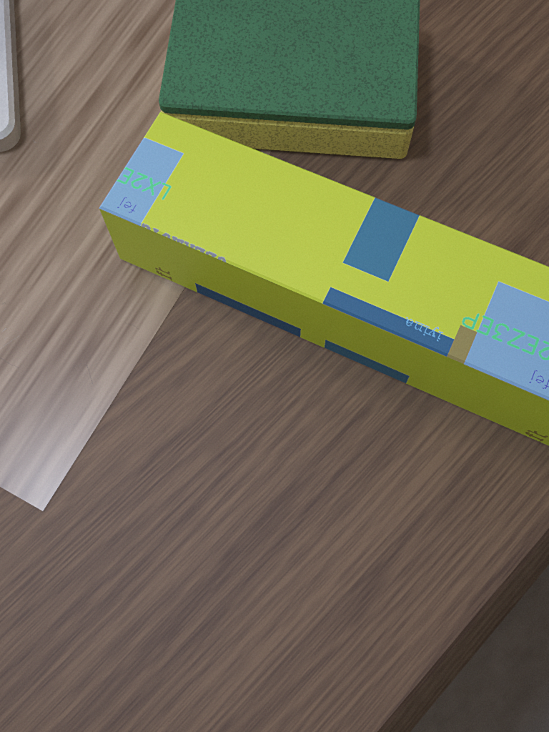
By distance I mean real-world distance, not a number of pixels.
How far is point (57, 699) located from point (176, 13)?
0.923 ft

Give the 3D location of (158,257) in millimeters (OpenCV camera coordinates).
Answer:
(-46, -43, 303)

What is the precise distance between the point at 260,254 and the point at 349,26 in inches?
4.95

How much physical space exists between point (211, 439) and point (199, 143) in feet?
0.38

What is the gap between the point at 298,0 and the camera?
0.34 meters

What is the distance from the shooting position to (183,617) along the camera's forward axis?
0.900ft

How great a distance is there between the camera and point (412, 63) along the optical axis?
0.32 metres

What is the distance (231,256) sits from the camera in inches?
10.91

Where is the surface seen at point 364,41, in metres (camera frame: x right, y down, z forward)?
(0.039, -0.140, 0.328)

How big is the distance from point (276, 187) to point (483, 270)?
0.08m

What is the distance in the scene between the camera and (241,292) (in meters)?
0.30

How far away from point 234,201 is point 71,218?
0.284 ft

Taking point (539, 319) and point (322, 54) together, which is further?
point (322, 54)

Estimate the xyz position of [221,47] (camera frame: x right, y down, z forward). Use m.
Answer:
(-0.023, -0.137, 0.328)

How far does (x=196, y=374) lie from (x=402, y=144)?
0.437ft

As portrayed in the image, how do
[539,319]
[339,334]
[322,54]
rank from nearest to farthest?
[539,319] → [339,334] → [322,54]

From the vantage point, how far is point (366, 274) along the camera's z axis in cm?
27.4

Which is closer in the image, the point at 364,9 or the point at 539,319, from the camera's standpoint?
the point at 539,319

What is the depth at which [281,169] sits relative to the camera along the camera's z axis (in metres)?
0.29

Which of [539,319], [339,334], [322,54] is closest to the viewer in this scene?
[539,319]

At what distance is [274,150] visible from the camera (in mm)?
342

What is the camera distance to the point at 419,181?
336mm
